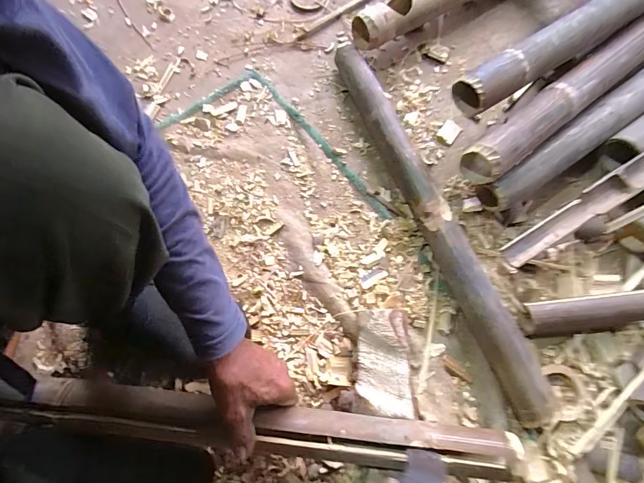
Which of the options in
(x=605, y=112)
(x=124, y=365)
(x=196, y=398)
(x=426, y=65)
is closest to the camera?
(x=196, y=398)

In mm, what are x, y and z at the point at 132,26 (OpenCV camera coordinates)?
(-365, -413, 727)

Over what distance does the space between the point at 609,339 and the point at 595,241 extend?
0.16 metres

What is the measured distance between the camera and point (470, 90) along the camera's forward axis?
538mm

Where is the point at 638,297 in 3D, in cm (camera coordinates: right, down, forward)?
(44.1, 7.8, 52.8)

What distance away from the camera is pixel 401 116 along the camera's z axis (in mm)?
679

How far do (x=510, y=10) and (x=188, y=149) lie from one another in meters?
0.69

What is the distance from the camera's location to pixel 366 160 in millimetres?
655

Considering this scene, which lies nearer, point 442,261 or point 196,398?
point 196,398

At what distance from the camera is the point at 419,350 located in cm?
55.1

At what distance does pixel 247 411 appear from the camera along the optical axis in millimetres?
407

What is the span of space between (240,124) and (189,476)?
0.54m

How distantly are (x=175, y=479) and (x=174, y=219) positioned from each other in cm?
36.3

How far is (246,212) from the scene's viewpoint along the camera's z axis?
612mm

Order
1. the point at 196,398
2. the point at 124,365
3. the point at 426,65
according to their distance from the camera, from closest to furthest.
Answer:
the point at 196,398
the point at 124,365
the point at 426,65

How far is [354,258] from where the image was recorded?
23.49 inches

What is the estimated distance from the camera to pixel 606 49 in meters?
0.61

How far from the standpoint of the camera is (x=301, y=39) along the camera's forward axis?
723 mm

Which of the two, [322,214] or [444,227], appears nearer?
[444,227]

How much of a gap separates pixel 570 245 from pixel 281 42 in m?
0.63

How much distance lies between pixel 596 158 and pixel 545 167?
0.15 metres

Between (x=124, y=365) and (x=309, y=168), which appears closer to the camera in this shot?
(x=124, y=365)

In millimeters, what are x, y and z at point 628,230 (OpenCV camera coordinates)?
(475, -17, 586)
